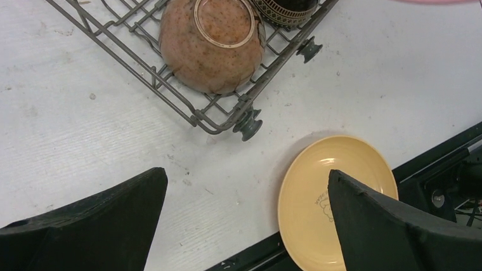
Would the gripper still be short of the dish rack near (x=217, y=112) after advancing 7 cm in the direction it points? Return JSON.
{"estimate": true}

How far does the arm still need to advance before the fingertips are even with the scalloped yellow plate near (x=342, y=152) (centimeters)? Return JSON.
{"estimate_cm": 16.3}

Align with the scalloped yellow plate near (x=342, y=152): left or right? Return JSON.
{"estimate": "right"}

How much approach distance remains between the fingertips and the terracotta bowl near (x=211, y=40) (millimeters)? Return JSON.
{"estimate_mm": 174}

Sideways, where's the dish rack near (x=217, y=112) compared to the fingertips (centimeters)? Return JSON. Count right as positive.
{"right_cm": -4.7}

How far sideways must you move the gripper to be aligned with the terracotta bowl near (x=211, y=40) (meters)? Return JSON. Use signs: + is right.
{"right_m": -0.042}

